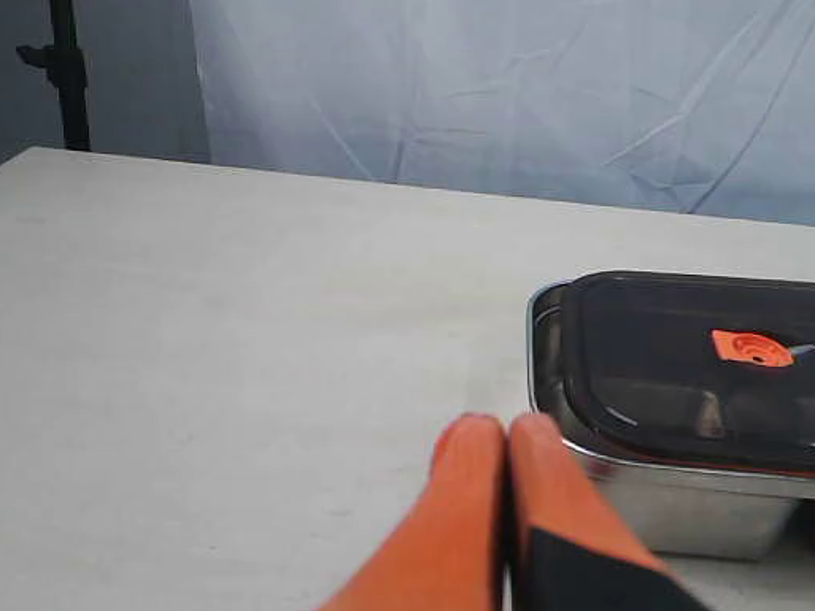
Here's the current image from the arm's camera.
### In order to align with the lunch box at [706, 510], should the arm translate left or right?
right

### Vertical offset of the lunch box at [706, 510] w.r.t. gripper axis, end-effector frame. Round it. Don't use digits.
fifteen centimetres down

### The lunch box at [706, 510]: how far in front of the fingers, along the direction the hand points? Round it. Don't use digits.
eighteen centimetres

